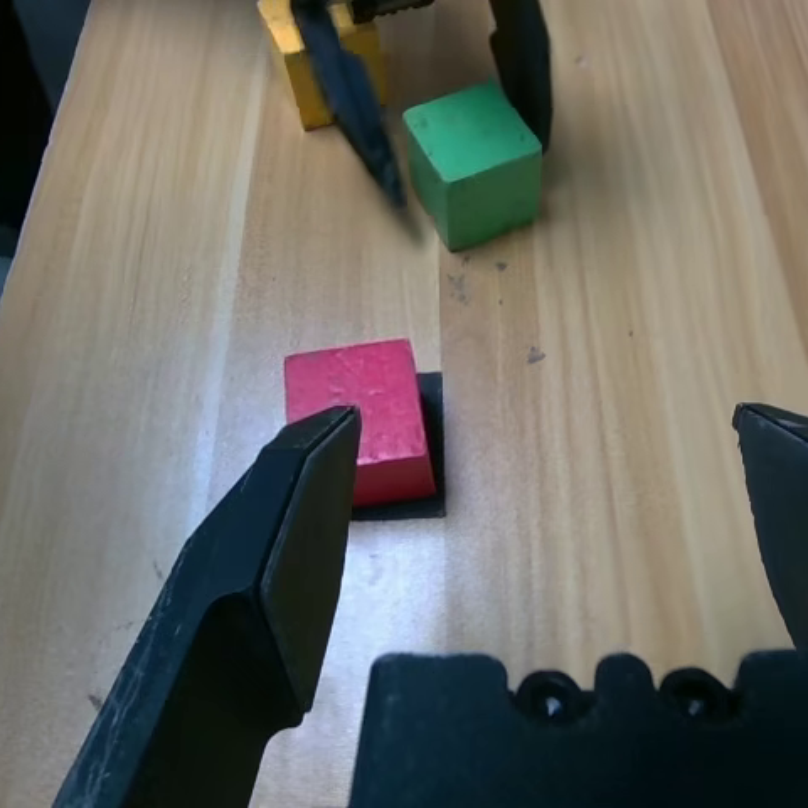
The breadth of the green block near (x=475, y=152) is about 5.3 centimetres.
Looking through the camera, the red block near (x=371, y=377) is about 19.9 centimetres away.
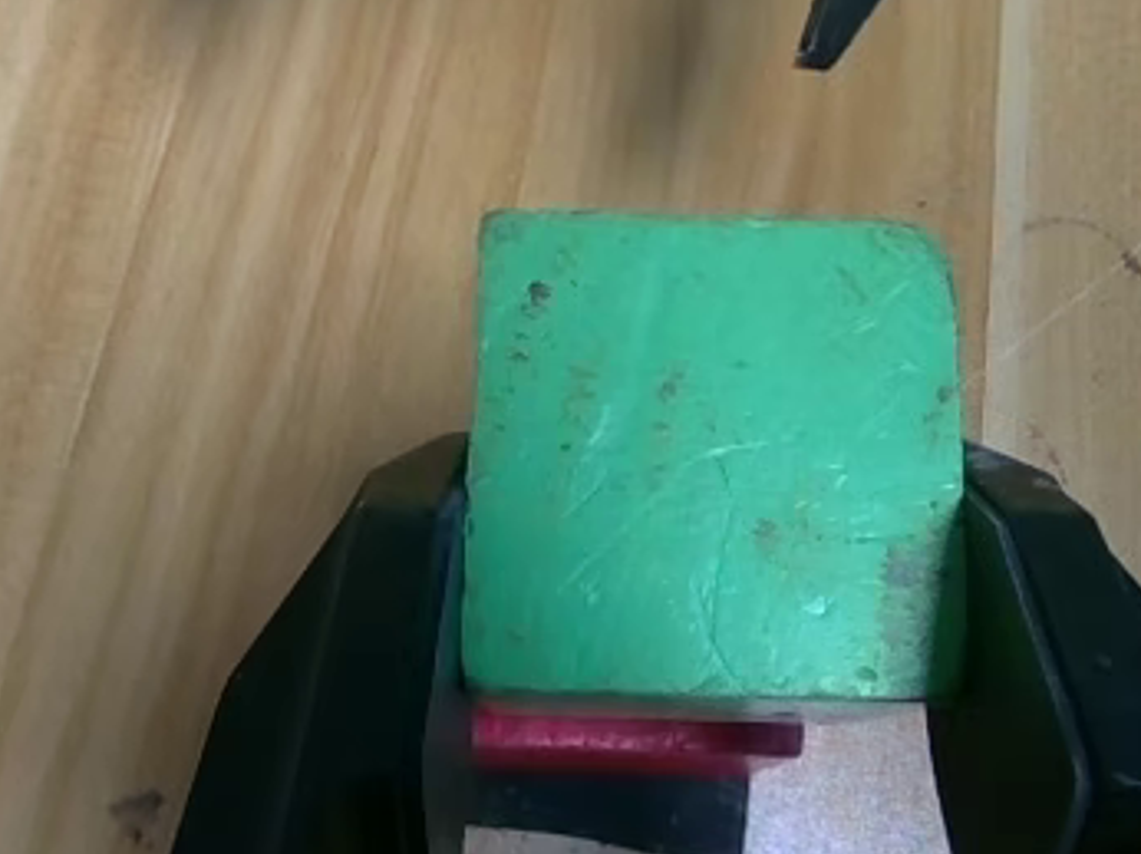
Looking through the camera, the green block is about 10.7 centimetres away.
